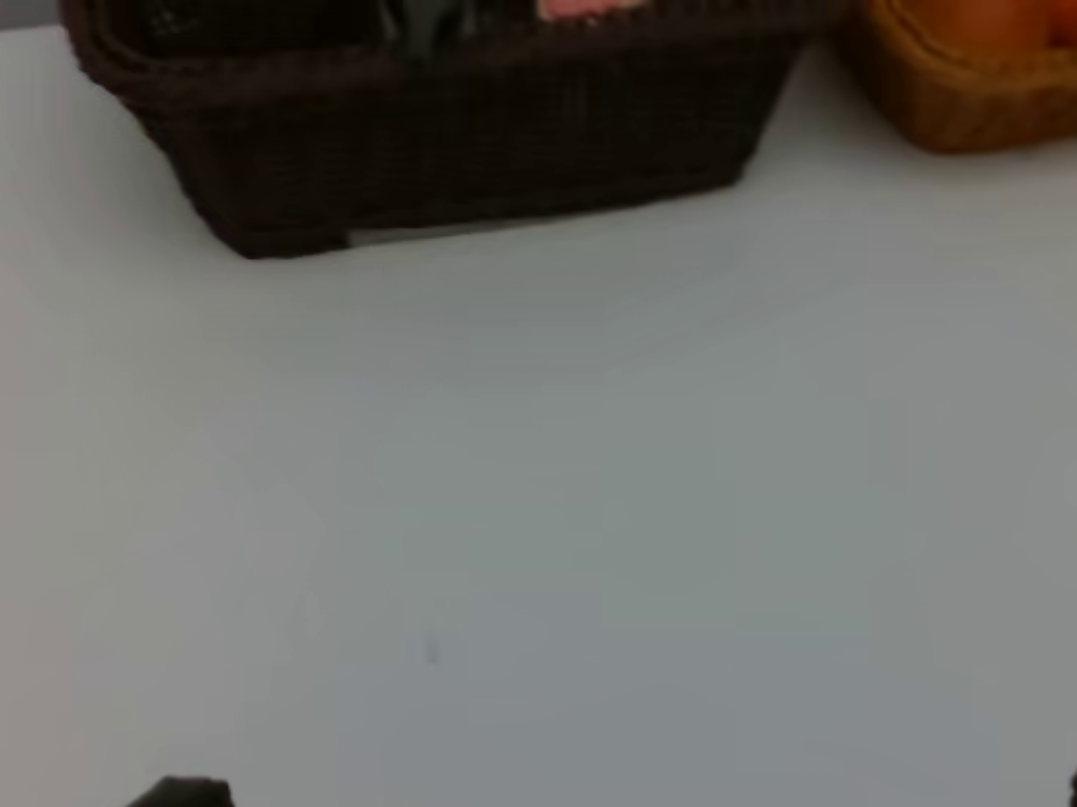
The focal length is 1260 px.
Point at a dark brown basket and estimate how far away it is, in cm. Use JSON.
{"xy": [308, 140], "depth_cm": 44.0}
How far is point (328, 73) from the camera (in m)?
0.41
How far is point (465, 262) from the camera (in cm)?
50.5
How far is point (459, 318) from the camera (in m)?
0.49
